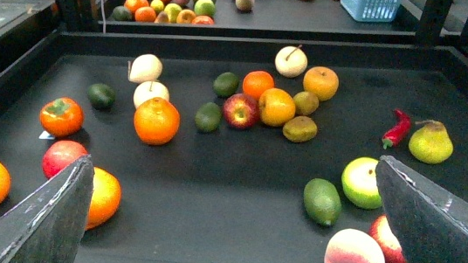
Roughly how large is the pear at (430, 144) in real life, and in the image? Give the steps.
Real size ≈ 7.2 cm
Edge pixels: (415, 157), (447, 132)
Size in pixels = √((447 − 415)² + (157 − 132)²) = 41 px
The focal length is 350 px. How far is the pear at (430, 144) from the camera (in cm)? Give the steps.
Depth = focal length × real size ÷ size in pixels = 350 × 7.2 ÷ 41 = 61.5 cm
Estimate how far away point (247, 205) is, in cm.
59.7
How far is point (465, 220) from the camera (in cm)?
7.2
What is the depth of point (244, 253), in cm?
52.1
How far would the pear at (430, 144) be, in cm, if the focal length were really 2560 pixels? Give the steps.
Depth = focal length × real size ÷ size in pixels = 2560 × 7.2 ÷ 41 = 449.6 cm
